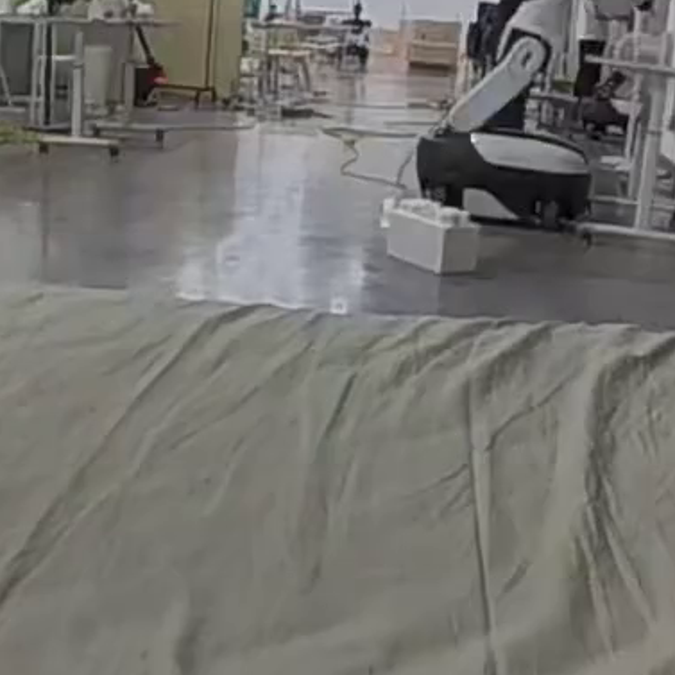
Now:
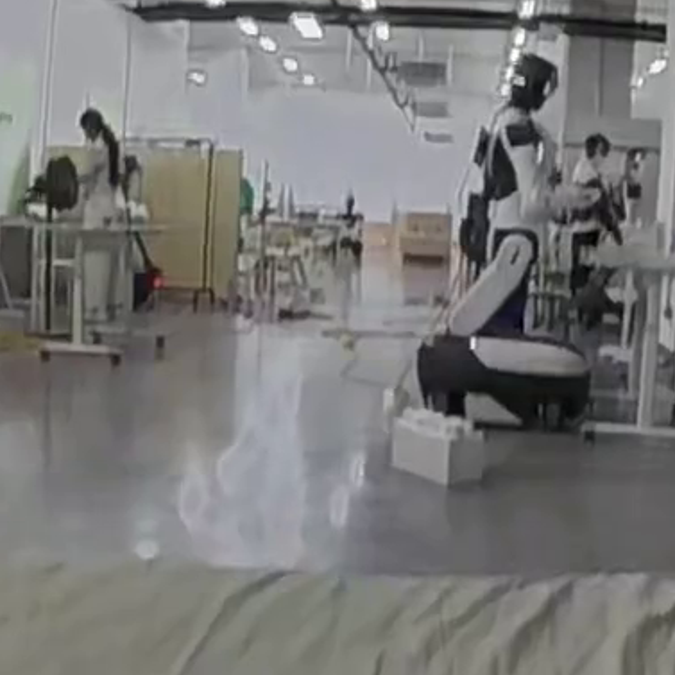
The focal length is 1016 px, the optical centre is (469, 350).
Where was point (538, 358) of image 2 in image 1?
[538, 156]
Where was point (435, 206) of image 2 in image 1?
[444, 15]
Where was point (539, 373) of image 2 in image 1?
[540, 170]
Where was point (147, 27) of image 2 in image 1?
out of view
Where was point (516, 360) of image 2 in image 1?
[517, 157]
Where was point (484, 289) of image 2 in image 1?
[488, 87]
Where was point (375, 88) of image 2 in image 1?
out of view
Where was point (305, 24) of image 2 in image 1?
out of view
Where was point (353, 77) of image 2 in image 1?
out of view
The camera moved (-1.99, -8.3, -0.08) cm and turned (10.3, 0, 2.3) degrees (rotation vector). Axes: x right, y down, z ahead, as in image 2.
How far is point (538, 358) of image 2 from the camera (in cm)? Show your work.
Same point in image 1: (538, 156)
Lens distortion: small
Corrected for the turn = (538, 156) rotated by (-10.3, 0, -2.3) degrees = (533, 338)
Parallax in y = 338 - 358 = -20 px
Pixels from centre = 338 - 350 = -12 px
Depth = (focal length * move down - pixels from centre * move ahead) / parallax = (1016 * (-8.3) - (-12) * (-0.08)) / (-20) = (-8432.8 - 0.96) / (-20) = -8433.76 / (-20) = 421.7 cm
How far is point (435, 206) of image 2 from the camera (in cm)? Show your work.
Same point in image 1: (444, 15)
Lens distortion: too large to triangulate
Estimated depth ≈ 738.1 cm
